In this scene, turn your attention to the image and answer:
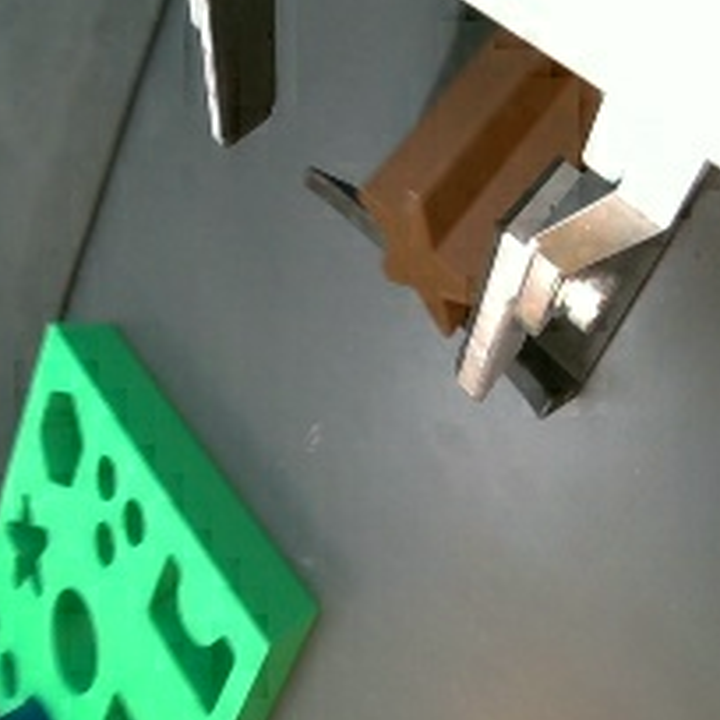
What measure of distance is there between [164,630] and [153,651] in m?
0.011

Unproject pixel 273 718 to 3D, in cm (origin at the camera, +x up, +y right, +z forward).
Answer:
(-16.6, -5.4, 34.1)

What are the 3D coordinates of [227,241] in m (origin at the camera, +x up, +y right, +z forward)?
(0.057, -0.086, 0.351)

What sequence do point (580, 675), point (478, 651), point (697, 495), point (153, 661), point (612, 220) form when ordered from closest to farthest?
point (612, 220), point (697, 495), point (580, 675), point (478, 651), point (153, 661)

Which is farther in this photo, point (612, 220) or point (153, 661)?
point (153, 661)

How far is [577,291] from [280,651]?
0.203m

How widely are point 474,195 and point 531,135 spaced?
30 mm

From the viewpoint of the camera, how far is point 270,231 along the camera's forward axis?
1.100 ft

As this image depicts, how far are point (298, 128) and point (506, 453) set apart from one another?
181 millimetres

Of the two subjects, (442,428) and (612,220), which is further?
(442,428)

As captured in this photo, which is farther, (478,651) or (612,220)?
(478,651)

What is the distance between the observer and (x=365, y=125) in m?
0.303

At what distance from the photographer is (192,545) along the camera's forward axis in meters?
0.304

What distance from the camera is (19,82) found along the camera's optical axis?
362 millimetres

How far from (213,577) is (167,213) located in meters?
0.193

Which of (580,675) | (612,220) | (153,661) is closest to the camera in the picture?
(612,220)

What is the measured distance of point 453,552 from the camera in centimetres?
28.5

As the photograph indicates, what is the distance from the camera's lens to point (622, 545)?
0.249m

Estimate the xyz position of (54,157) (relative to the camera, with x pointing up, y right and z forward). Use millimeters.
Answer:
(112, -225, 385)

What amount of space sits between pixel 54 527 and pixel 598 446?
1.113 feet

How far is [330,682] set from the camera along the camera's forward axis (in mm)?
321

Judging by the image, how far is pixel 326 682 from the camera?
32.2 cm

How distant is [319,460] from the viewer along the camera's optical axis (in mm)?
321
